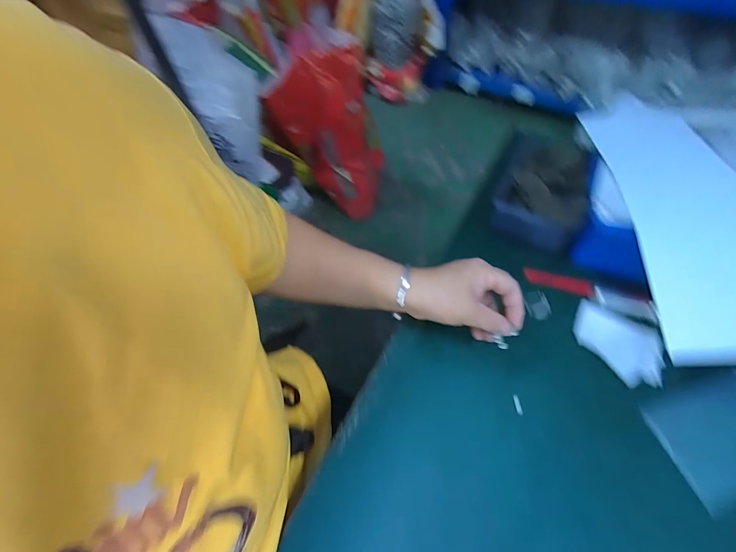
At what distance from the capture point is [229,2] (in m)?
1.186

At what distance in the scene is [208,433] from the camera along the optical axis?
15.9 cm

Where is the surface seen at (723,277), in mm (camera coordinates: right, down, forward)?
(325, 2, 300)

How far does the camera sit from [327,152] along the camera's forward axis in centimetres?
133.8

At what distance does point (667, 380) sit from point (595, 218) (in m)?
0.176

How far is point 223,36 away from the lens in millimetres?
1117

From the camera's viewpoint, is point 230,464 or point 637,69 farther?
point 637,69

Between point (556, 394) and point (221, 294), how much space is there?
0.326 m

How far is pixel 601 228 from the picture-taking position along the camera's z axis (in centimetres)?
34.0

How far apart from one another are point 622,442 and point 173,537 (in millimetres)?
366

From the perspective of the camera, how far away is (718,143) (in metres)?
0.376

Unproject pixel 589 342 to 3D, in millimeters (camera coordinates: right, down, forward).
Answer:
(237, 71, 352)

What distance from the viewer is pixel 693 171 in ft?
1.084

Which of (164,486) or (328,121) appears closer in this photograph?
(164,486)

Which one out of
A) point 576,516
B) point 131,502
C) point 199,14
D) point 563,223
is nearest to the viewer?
point 131,502

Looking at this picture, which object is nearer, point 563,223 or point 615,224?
point 615,224

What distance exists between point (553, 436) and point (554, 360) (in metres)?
0.073

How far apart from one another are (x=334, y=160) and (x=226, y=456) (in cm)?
131.8

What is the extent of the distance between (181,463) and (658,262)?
417 millimetres

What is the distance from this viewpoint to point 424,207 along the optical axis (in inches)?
54.65

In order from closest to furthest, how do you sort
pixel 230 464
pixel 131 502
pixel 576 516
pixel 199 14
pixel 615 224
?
pixel 131 502 < pixel 230 464 < pixel 576 516 < pixel 615 224 < pixel 199 14

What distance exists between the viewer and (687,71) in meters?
1.231

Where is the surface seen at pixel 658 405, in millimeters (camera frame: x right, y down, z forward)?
(280, 125, 317)
